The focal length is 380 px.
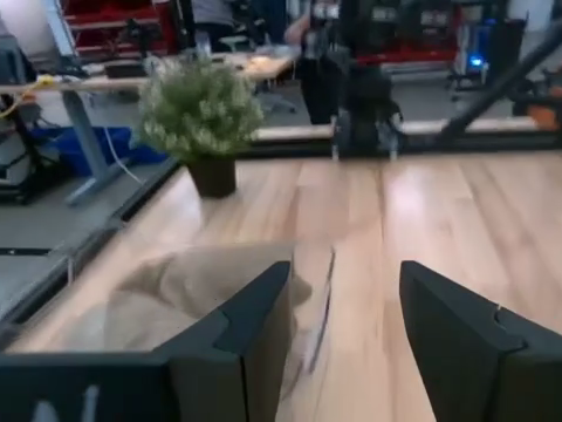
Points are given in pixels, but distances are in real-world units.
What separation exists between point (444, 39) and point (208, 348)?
1.793ft

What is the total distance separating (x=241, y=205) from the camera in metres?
0.63

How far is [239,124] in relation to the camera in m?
0.56

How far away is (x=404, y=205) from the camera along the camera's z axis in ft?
1.87

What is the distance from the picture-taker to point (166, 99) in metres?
0.55

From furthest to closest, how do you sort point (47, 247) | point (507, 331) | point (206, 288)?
point (47, 247) → point (206, 288) → point (507, 331)

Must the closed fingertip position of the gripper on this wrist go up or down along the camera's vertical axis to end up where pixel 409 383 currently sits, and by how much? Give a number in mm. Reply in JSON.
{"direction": "down", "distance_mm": 130}

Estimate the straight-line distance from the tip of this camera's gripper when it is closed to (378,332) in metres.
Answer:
0.29

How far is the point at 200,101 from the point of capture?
554mm

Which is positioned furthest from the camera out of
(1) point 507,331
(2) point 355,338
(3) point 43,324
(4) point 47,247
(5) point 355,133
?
(4) point 47,247

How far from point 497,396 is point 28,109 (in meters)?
3.96

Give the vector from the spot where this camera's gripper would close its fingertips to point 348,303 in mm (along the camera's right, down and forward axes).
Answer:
(55, 80, 302)

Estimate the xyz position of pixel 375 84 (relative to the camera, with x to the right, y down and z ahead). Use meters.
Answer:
(0.164, -0.218, 0.646)

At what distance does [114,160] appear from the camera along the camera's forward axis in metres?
3.48

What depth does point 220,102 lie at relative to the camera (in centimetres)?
55.5

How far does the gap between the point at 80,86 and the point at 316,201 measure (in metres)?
2.31

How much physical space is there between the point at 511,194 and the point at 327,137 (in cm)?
38.3

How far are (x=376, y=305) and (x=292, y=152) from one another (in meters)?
0.44

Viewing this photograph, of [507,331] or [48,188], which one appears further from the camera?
[48,188]

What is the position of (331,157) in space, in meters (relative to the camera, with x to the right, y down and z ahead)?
(0.103, -0.107, 0.757)

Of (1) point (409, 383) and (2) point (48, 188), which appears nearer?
(1) point (409, 383)

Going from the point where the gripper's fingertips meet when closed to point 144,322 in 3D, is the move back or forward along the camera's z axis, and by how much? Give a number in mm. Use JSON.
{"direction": "forward", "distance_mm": 171}

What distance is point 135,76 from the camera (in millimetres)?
2382

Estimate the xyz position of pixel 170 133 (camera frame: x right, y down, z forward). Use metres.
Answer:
(-0.156, -0.110, 0.554)

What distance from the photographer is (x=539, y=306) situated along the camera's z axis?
1.203 feet

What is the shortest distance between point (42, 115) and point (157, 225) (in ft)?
11.93

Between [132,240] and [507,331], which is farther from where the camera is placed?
[132,240]
